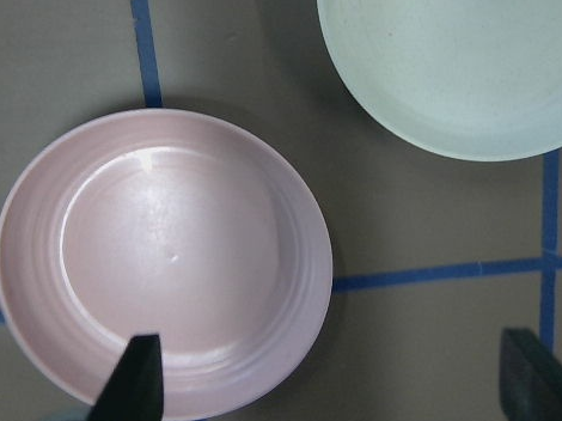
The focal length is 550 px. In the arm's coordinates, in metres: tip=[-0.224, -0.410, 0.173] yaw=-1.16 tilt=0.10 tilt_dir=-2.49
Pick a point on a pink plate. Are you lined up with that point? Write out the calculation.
Pink plate: at (159, 220)
Where the gripper would land: (300, 184)
Gap right in the image ~ -0.088 m
Gap up in the image ~ -0.028 m
Image right, in the arm's axes = (cos(yaw), sin(yaw)) = (cos(-1.16), sin(-1.16)) = (0.399, -0.917)
Image up, in the arm's axes = (-sin(yaw), cos(yaw)) = (0.917, 0.399)
Move = gap right * image right + gap up * image up = -0.088 * (0.399, -0.917) + (-0.028) * (0.917, 0.399) = (-0.061, 0.070) m
New position = tip + move = (-0.224, -0.410) + (-0.061, 0.070) = (-0.285, -0.340) m
Distance to move = sqrt((-0.061)**2 + 0.070**2) = 0.093 m
Lined up (within 0.02 m)? 0.093 >= 0.02, so no
